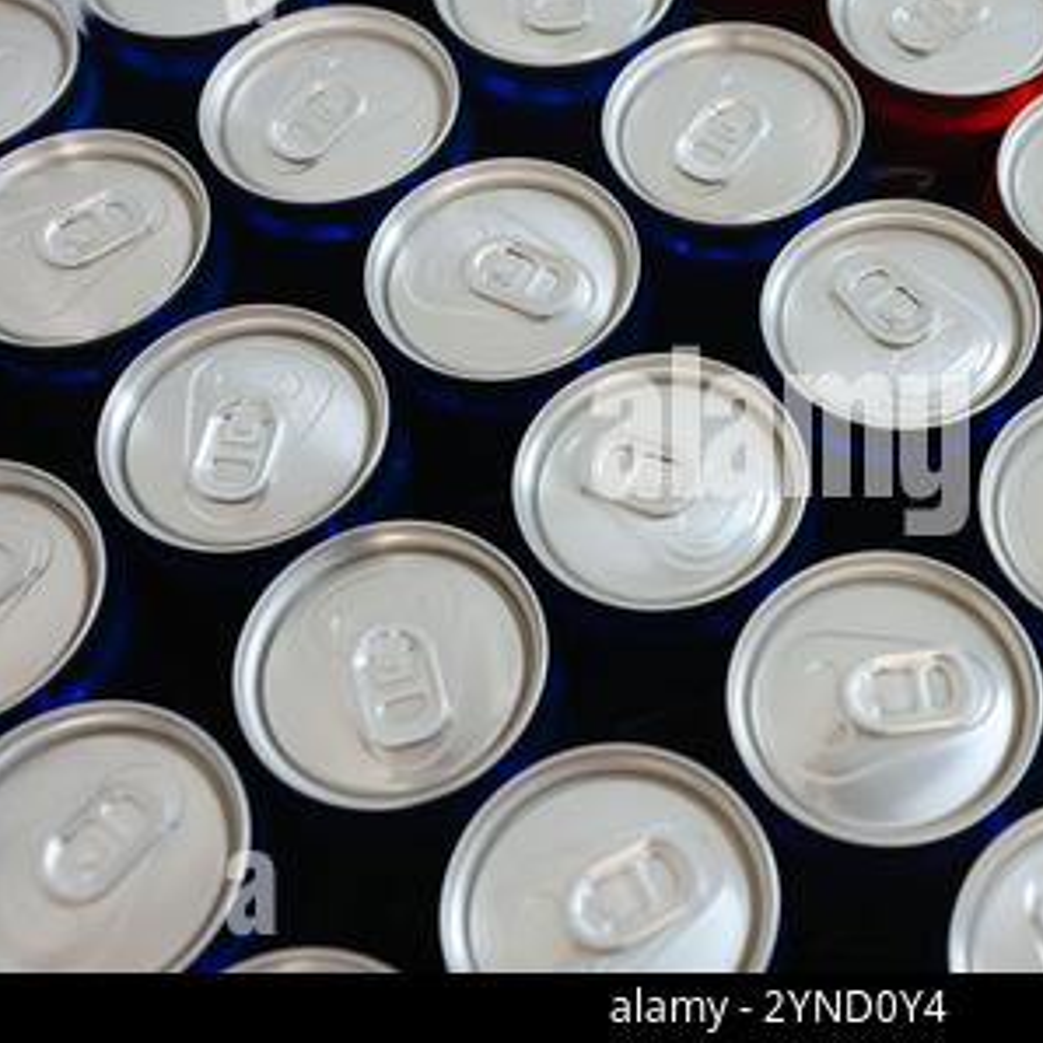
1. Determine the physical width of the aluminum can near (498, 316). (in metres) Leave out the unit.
0.068
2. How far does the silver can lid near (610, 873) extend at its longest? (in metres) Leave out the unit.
0.054
